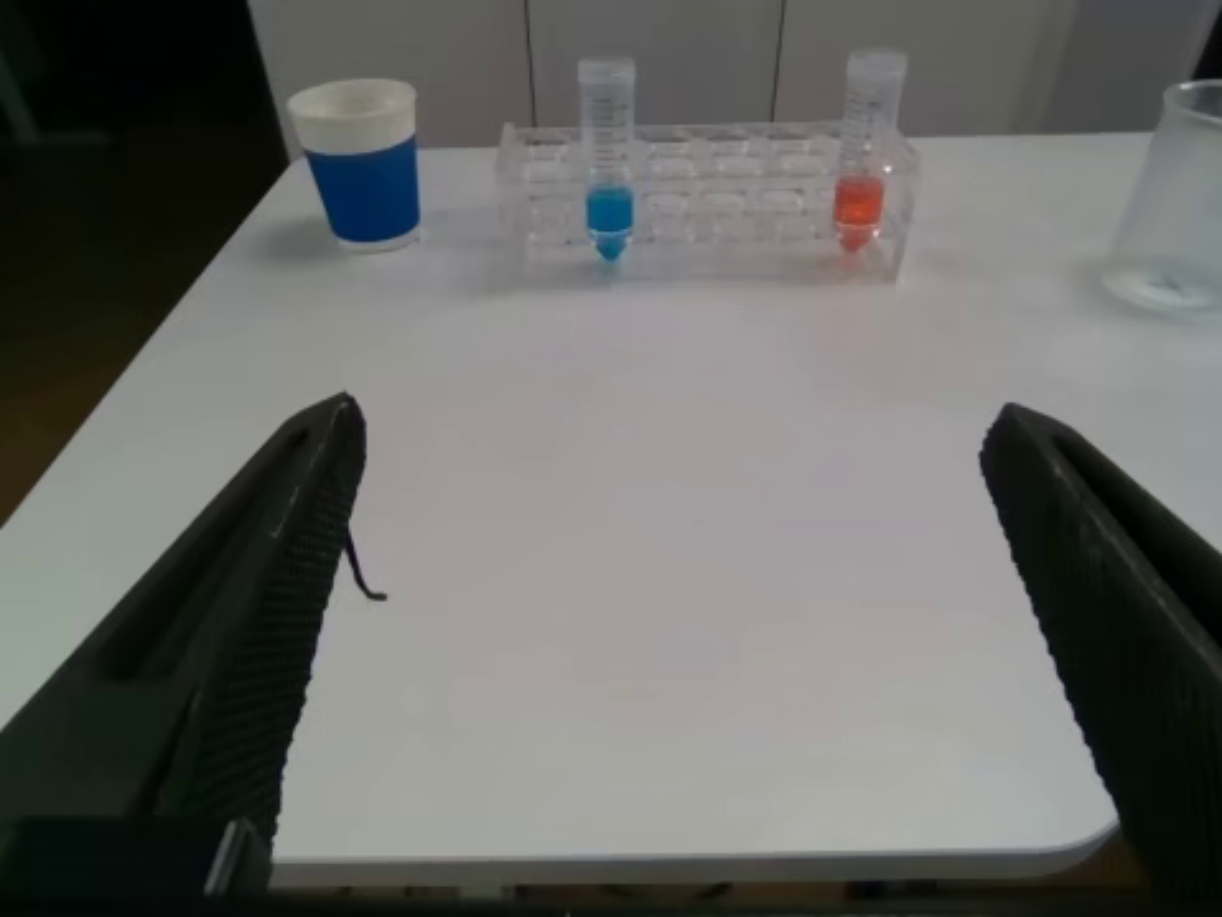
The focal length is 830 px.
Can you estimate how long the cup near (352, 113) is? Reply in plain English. The longest measurement of the cup near (352, 113) is around 4.3 inches.
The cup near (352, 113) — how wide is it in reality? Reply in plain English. A gripper closing on the cup near (352, 113) needs an opening of about 2.5 inches.
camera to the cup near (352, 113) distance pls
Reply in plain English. The cup near (352, 113) lies at roughly 20.8 inches from the camera.
